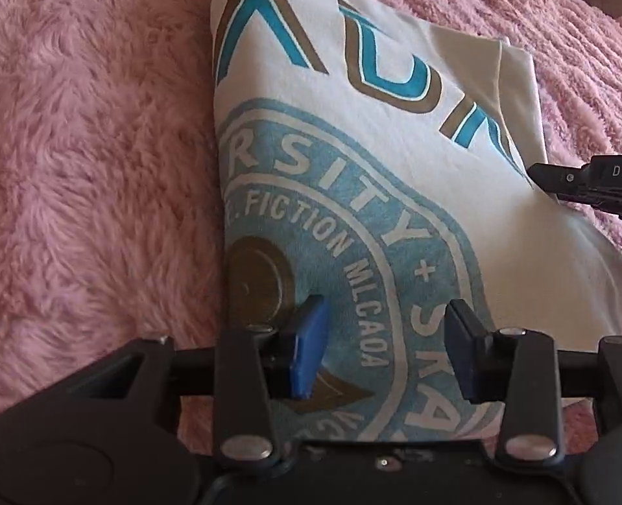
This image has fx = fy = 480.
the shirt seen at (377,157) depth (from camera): 0.206 metres
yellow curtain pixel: no yellow curtain in view
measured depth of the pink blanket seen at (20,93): 0.180 metres
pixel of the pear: pear not visible
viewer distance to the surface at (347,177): 0.189 metres
